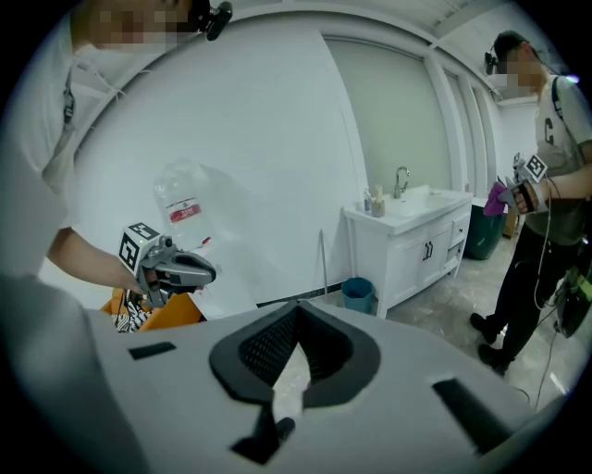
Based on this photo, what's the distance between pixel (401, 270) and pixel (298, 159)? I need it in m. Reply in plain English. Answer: Roughly 1.010 m.
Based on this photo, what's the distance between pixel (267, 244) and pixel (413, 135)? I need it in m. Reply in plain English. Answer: Roughly 1.909 m.
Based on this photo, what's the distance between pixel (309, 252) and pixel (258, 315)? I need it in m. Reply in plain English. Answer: Roughly 1.098 m.
